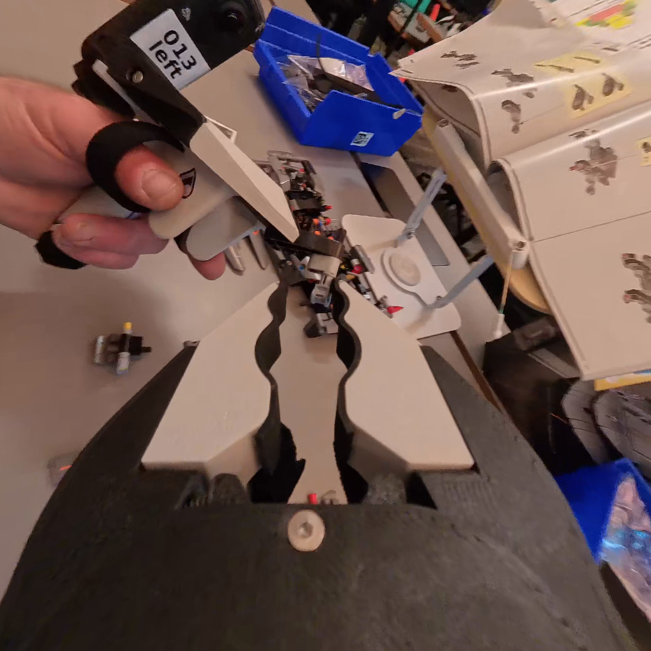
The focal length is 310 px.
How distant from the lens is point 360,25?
2.236m

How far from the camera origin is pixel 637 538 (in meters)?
0.375

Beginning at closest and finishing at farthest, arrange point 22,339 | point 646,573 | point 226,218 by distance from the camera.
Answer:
point 226,218 < point 22,339 < point 646,573

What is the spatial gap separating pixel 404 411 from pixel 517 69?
449 mm

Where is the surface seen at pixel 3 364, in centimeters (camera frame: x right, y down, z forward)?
(-22.7, 2.7, 21.0)

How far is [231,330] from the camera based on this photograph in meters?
0.098

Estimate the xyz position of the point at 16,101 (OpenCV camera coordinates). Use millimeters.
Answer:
(-142, -103, 132)

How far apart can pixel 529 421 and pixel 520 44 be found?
493 mm

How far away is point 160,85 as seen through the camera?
0.431 ft

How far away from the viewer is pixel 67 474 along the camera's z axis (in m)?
0.059

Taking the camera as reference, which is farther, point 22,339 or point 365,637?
point 22,339

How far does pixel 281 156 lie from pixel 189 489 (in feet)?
1.394

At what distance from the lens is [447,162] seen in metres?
0.387

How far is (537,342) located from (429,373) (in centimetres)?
43.9

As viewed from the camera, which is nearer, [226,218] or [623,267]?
[226,218]

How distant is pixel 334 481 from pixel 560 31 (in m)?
0.595

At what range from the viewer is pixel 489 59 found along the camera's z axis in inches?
15.01

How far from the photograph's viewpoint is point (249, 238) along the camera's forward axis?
1.247 ft

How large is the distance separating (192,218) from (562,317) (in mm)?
327

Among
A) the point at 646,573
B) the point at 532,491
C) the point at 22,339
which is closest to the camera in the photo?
the point at 532,491

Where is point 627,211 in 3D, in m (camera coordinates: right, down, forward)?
(0.284, -0.109, 0.308)

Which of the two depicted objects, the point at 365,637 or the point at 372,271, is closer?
the point at 365,637

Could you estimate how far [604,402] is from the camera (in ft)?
1.292
